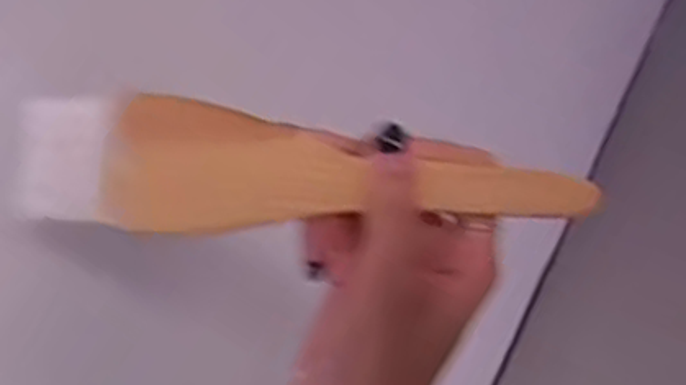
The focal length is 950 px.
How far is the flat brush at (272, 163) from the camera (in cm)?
33.6
